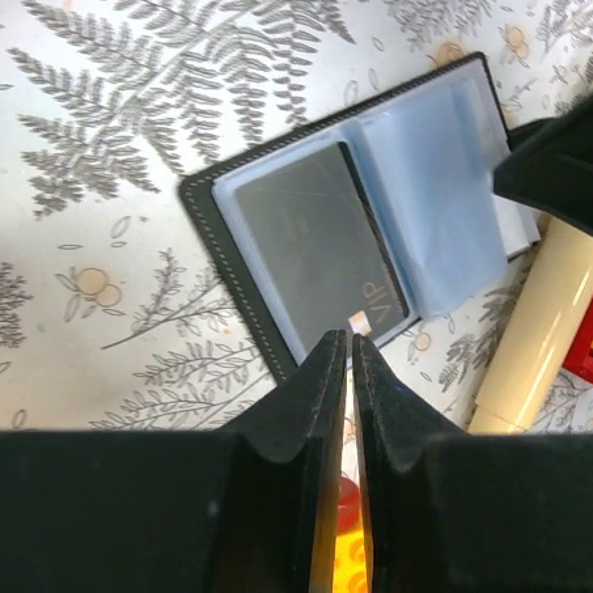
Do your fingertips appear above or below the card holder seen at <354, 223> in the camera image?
below
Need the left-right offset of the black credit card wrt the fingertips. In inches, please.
left: 0.6 inches
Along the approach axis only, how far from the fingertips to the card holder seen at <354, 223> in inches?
3.0 inches
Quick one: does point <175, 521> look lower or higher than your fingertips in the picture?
lower
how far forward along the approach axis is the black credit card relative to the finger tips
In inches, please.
2.7 inches
